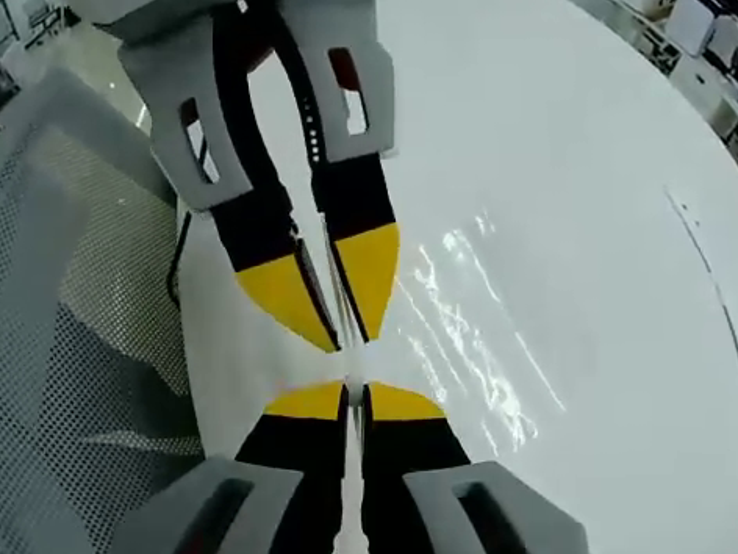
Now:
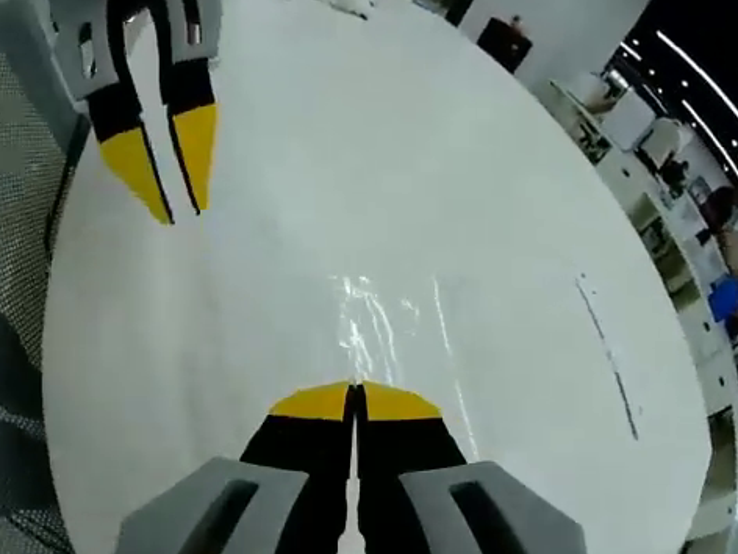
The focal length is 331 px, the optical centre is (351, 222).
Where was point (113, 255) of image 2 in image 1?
[236, 283]
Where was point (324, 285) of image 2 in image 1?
[447, 266]
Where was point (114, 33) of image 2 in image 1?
moved
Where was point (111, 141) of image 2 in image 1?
moved
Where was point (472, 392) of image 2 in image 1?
[595, 346]
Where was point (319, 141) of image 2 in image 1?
[407, 118]
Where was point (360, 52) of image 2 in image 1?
[415, 14]
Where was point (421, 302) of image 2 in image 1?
[539, 264]
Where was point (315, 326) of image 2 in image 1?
[445, 308]
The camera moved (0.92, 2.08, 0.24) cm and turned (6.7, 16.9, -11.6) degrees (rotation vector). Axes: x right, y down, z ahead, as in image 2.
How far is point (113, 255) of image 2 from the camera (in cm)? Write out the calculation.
Match in image 1: (236, 283)
Lens distortion: too large to triangulate
Depth by eye ~ 18.1 cm
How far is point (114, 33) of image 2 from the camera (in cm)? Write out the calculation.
Match in image 1: it moved, so can't triangulate
Depth by eye ~ 9.8 cm
